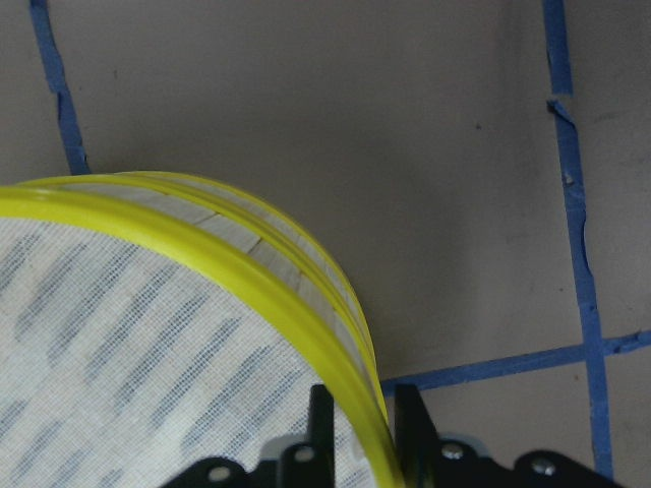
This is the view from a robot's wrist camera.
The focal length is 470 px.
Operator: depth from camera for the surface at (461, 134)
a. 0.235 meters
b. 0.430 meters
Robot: a
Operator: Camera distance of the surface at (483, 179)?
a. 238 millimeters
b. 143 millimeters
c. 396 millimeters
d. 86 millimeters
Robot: a
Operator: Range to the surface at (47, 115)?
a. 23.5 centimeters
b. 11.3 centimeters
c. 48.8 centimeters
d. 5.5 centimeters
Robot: a
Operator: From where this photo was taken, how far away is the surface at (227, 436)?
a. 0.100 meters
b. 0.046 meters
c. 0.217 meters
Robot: c
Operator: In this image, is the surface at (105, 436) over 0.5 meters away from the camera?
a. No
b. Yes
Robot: a
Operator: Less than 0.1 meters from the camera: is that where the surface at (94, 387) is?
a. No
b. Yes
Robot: a
